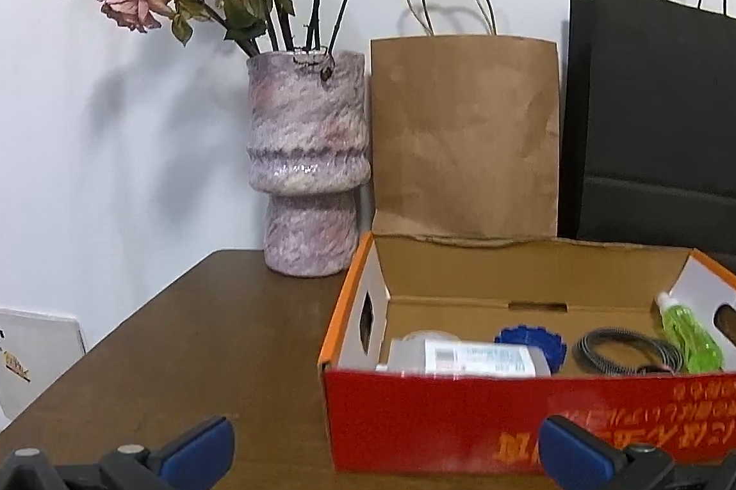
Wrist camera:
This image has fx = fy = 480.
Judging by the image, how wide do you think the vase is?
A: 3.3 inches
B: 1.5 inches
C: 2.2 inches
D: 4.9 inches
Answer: D
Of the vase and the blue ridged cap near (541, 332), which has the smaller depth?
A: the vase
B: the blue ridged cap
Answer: B
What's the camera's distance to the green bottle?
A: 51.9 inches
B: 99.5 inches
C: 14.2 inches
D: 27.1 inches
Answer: C
